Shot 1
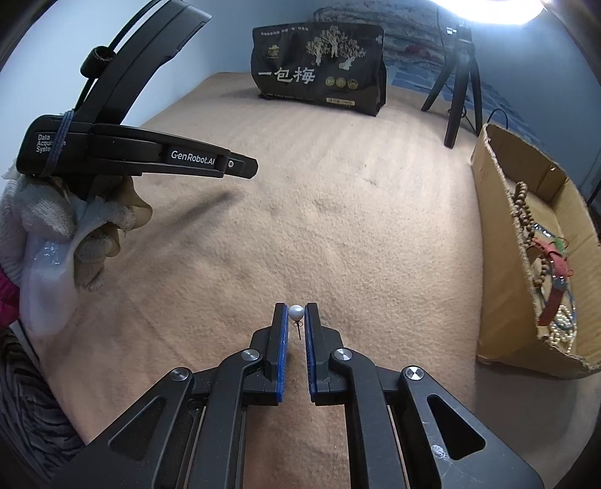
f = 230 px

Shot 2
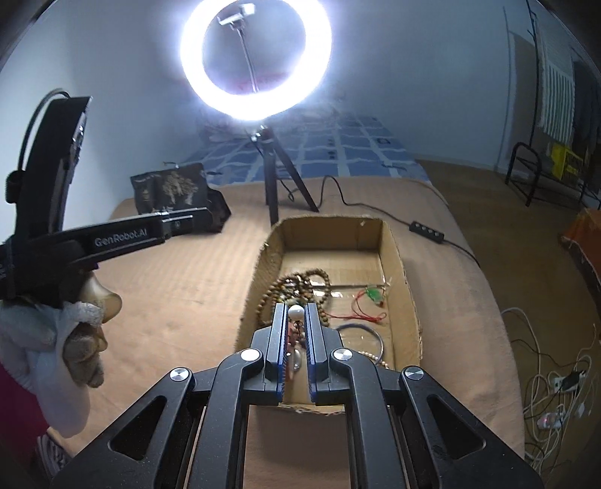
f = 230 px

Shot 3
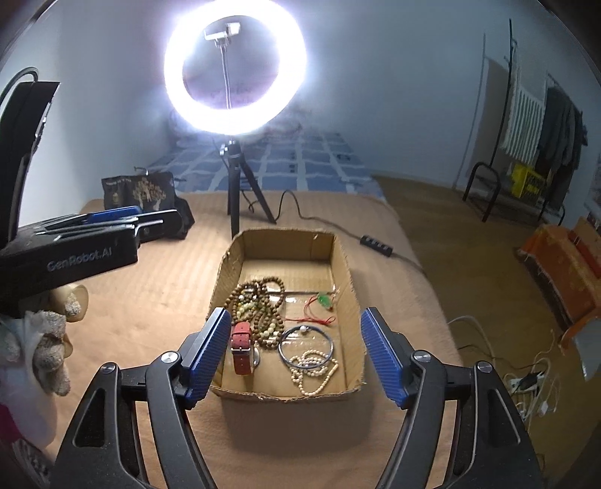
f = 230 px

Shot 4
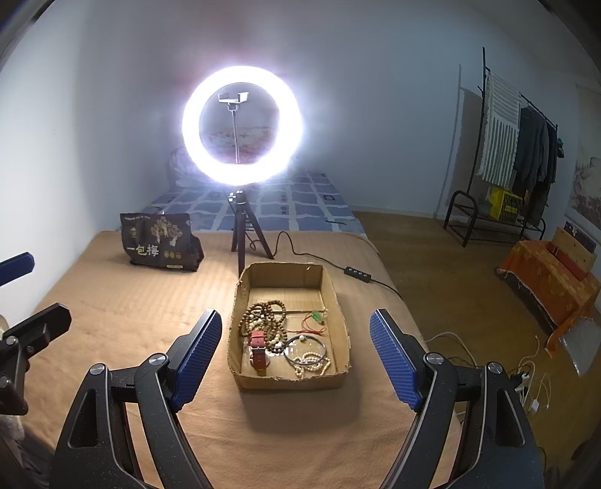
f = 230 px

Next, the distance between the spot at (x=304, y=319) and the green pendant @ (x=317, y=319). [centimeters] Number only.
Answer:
2.5
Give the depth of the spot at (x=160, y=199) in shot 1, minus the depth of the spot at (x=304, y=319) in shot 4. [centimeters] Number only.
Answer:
-20.3
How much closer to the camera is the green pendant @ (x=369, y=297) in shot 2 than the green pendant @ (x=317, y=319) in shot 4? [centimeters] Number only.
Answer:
13.1
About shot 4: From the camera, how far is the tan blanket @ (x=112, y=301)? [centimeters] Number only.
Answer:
40.8
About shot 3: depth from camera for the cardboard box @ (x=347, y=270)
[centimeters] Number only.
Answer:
31.6
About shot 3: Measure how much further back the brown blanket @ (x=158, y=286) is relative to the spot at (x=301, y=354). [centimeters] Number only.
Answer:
7.9
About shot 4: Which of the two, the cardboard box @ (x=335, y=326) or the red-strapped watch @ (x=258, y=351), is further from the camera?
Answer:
cardboard box
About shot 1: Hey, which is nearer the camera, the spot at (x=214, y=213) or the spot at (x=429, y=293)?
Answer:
spot at (x=429, y=293)
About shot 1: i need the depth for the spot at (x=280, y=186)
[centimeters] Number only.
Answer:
21.1
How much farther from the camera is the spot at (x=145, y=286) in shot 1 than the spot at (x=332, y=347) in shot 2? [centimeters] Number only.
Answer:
7.9
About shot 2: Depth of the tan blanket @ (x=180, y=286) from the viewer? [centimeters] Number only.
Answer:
35.4
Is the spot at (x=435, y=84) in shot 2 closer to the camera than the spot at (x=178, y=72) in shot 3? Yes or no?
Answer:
No
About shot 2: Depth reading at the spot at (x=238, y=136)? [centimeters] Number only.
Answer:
106.6
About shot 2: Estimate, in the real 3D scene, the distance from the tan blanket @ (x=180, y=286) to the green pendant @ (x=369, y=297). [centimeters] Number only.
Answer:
30.0
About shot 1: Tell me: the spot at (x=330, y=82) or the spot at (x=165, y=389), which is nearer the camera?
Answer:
spot at (x=165, y=389)
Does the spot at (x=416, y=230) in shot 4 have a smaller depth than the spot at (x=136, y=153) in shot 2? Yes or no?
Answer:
No
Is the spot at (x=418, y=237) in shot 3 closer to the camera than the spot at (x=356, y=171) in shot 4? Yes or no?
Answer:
Yes
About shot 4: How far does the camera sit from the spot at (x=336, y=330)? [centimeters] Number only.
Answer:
37.2
